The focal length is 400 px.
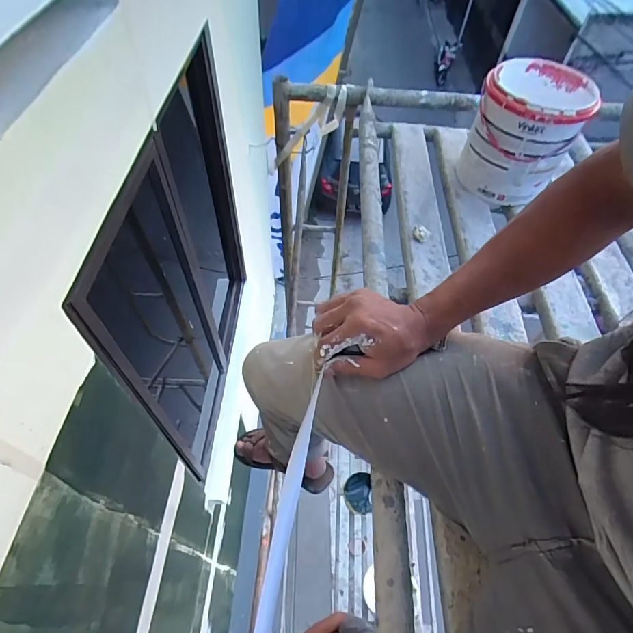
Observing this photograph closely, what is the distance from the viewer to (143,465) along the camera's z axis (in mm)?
935

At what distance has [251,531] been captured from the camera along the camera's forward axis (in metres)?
2.352

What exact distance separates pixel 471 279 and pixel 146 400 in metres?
0.789

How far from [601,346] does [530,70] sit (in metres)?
0.632

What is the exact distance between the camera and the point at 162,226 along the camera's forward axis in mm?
1524

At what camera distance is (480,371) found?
43.5 centimetres

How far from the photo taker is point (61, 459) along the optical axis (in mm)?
617

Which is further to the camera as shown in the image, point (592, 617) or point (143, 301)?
point (143, 301)

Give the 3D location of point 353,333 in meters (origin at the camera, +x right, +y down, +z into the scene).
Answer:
(0.039, 0.018, 0.425)

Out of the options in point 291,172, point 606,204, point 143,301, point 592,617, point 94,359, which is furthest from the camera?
point 143,301

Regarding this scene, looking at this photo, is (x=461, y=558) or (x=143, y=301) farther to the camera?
(x=143, y=301)

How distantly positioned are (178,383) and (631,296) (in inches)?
99.11

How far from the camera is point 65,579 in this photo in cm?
62.8

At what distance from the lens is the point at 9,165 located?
0.960 meters

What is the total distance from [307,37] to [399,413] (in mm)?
2318

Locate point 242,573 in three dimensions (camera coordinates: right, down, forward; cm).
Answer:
(-42.3, 146.2, 229.9)

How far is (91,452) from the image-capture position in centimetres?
69.5

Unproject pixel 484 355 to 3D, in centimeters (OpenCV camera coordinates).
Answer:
(18.6, 4.4, 44.7)

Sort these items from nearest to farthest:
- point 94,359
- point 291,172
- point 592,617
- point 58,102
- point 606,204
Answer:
point 592,617, point 606,204, point 94,359, point 58,102, point 291,172

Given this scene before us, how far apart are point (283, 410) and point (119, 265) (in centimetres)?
145.1

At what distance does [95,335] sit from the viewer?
27.99 inches

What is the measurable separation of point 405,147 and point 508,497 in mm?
721
